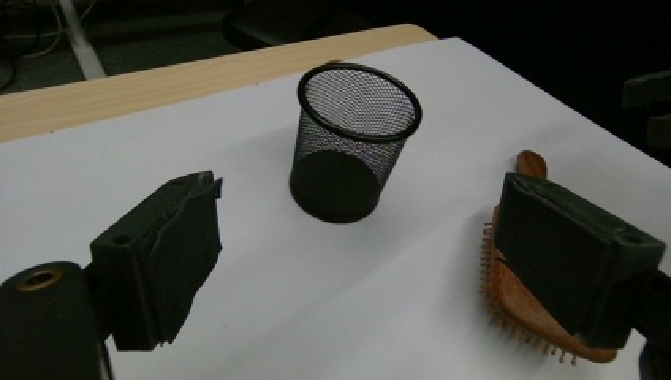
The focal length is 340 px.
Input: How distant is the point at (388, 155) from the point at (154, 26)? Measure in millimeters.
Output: approx. 1859mm
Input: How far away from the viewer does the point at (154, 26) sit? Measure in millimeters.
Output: approx. 1660mm
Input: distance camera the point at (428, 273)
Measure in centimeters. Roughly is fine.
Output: approx. 28cm
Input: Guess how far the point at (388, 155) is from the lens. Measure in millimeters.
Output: approx. 242mm
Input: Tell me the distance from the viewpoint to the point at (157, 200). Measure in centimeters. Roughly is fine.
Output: approx. 8cm
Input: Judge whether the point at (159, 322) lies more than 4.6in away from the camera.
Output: no
